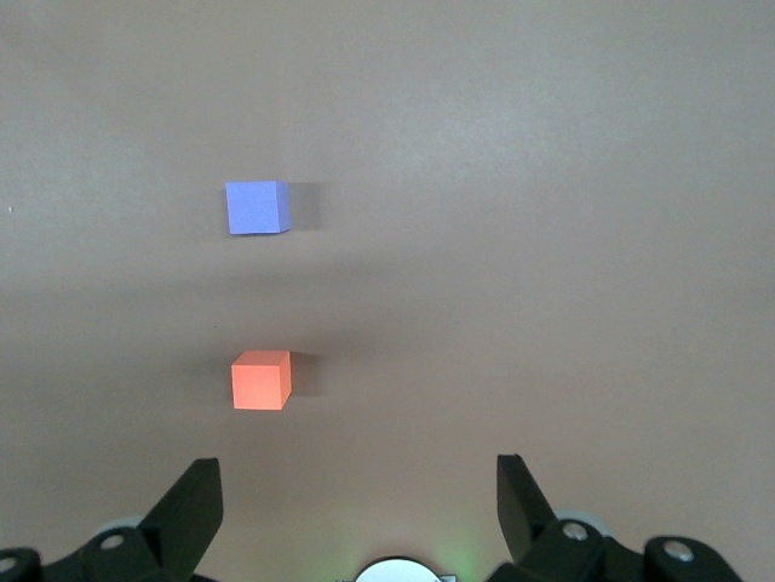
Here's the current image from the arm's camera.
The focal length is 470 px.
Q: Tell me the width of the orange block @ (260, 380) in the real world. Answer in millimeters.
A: I'd put it at 76 millimeters.
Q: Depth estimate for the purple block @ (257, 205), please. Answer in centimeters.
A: 54.6 centimeters.
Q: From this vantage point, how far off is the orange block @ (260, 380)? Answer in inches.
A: The camera is 23.7 inches from the orange block @ (260, 380).
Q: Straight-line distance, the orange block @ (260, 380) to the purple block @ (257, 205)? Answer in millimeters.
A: Roughly 221 millimeters.
